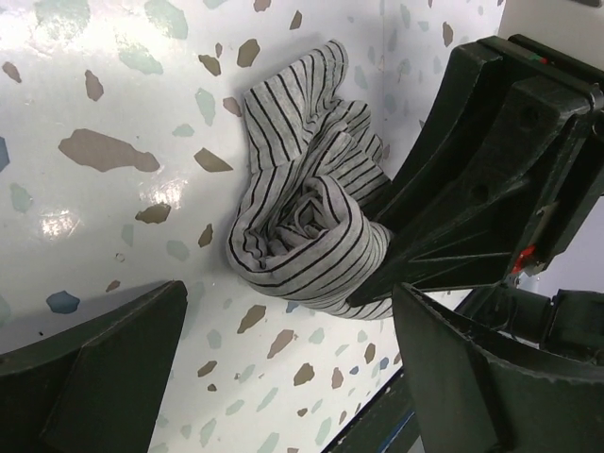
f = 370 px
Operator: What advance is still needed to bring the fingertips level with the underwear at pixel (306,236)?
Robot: approx. 28 mm
